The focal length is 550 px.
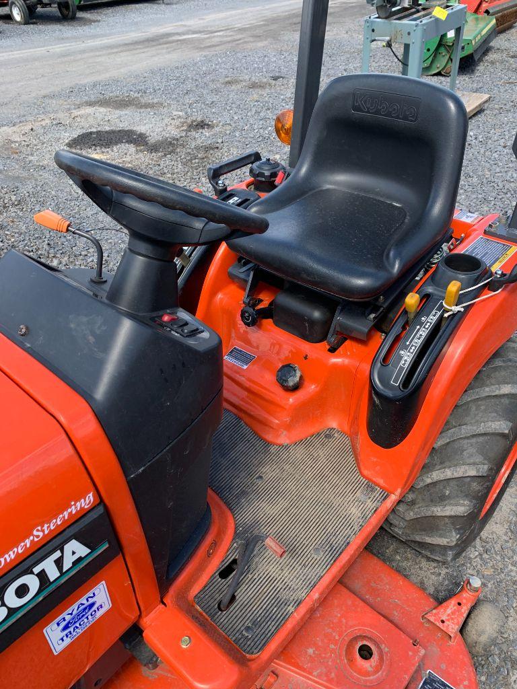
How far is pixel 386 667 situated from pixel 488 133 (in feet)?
16.7

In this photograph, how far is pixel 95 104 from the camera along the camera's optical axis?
6242 mm

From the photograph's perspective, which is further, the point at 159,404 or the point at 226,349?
the point at 226,349

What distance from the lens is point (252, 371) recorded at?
1.92 metres

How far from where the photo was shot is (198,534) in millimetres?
1422

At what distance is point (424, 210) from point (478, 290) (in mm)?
347

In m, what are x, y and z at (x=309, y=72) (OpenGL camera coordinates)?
(0.20, 1.09, -2.22)

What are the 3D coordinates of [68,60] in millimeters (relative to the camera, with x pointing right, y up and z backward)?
(-2804, 4184, -8156)

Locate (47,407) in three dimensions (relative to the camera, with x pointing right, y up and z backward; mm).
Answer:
(-371, -111, -971)

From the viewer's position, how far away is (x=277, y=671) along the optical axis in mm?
1397

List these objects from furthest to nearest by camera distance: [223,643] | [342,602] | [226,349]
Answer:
[226,349], [342,602], [223,643]

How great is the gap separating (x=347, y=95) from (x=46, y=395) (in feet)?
4.94

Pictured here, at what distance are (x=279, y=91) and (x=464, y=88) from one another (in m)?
2.17

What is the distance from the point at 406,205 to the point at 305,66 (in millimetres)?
747

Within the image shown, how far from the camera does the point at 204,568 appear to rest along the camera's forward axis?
142 centimetres

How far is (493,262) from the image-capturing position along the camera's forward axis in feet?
5.80

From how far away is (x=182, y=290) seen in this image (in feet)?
7.07

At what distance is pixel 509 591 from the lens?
1805 millimetres

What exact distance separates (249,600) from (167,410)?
0.63 metres

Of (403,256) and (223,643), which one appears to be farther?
(403,256)

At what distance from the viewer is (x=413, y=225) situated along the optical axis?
1.81m

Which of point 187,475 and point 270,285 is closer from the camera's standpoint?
point 187,475

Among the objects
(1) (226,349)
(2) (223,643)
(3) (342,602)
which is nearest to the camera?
(2) (223,643)
